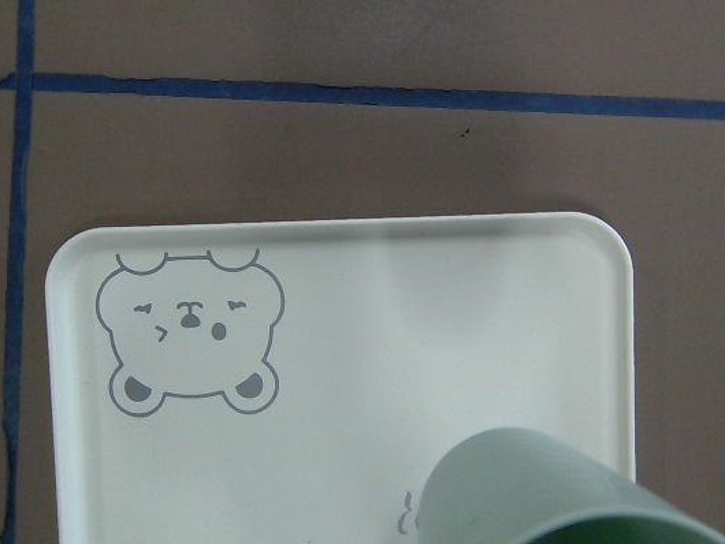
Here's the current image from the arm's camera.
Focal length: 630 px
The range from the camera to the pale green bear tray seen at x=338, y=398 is 13.7 inches.
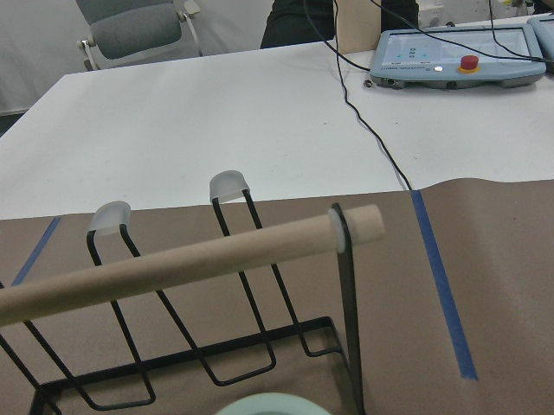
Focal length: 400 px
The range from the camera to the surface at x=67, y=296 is 5.9 inches.
